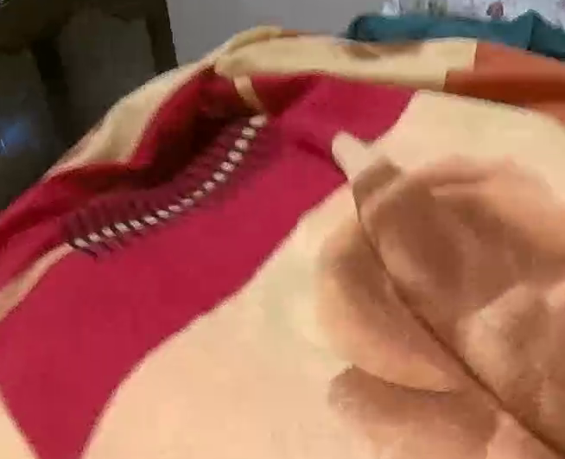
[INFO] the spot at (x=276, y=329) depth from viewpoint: 0.179 metres
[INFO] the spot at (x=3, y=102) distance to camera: 1.818 metres
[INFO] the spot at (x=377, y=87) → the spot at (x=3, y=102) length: 1.954 metres
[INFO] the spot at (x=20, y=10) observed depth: 1.207 metres
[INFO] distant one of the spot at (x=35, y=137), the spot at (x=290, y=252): the spot at (x=35, y=137)
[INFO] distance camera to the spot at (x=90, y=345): 0.203 metres
